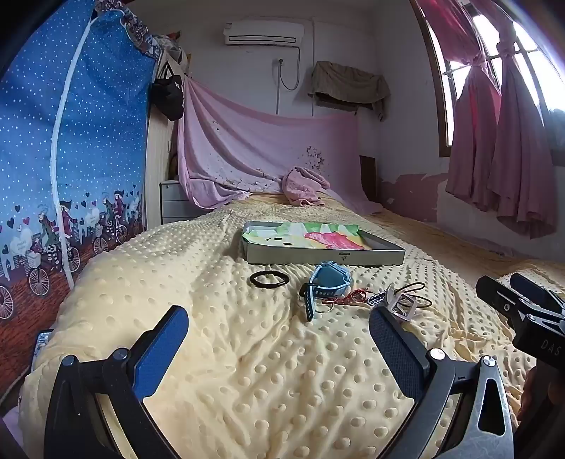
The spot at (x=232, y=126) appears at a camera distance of 1.7 m.
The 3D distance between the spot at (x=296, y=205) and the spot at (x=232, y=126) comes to 1.0 m.
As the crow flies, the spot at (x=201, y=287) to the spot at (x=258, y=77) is 2.2 m.
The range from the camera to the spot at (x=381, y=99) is 1.6 m.
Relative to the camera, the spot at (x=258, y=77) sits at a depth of 1.6 m.
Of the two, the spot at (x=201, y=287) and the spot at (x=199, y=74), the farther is the spot at (x=199, y=74).
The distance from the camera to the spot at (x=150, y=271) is 0.2 m.
